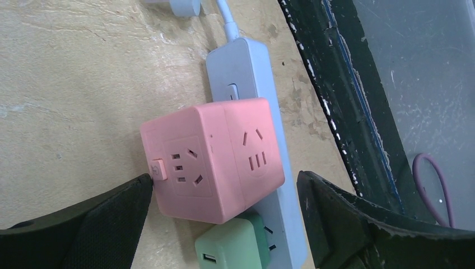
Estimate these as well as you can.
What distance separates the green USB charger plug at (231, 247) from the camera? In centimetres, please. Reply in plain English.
The camera sees the green USB charger plug at (231, 247) at a depth of 15.0 centimetres.
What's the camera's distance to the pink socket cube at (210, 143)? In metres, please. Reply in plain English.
The camera sees the pink socket cube at (210, 143) at a depth of 0.114 metres.
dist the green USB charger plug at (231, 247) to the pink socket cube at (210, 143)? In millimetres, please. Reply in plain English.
A string stretched from the green USB charger plug at (231, 247) to the pink socket cube at (210, 143) would measure 76 millimetres.
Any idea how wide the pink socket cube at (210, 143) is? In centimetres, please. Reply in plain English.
Width-wise, the pink socket cube at (210, 143) comes in at 7.6 centimetres.
